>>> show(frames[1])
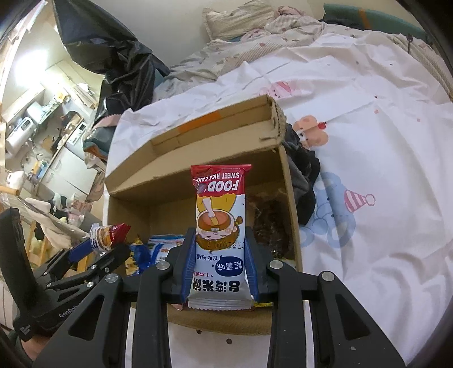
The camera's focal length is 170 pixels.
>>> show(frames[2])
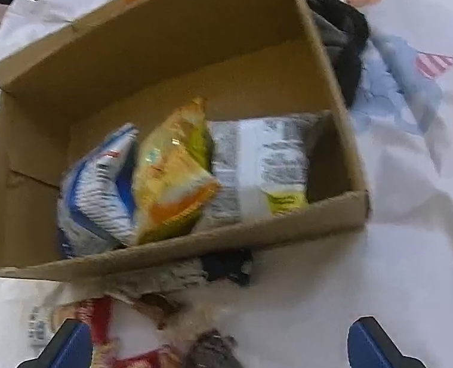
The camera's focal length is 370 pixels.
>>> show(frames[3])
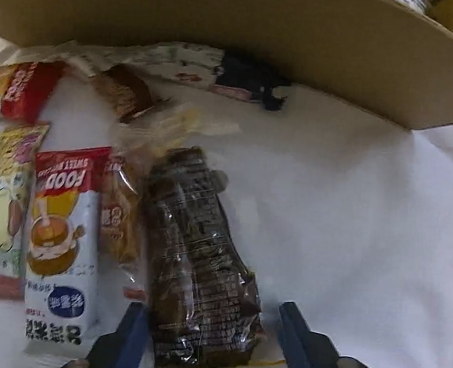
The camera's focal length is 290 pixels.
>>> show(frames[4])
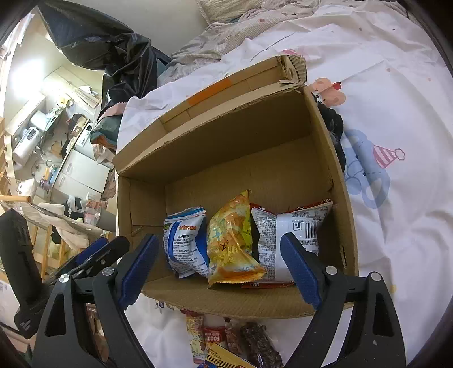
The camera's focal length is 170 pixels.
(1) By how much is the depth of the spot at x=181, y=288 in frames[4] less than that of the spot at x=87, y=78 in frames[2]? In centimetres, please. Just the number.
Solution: 11.3
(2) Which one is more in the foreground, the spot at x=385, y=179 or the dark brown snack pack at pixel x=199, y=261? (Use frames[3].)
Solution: dark brown snack pack at pixel x=199, y=261
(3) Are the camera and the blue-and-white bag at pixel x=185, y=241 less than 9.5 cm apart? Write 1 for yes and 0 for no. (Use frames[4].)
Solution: 0
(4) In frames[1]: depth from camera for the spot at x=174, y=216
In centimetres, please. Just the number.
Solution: 31.1
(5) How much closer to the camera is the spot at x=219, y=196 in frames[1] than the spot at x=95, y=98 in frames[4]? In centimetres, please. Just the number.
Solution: 208.6
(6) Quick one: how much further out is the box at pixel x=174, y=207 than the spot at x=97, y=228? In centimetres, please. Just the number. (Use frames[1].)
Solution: 14.5
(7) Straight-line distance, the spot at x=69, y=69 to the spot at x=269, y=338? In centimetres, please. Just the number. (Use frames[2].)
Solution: 27.8
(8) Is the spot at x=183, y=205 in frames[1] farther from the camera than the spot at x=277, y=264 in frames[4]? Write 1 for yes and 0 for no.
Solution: 1
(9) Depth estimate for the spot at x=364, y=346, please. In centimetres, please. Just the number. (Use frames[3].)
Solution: 10.4
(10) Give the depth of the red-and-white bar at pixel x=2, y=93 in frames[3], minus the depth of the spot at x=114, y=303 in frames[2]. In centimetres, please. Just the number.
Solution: -16.1
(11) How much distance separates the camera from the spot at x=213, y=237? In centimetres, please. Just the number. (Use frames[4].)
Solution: 19.8
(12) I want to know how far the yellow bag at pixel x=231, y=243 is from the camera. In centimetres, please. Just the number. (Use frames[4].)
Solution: 17.0
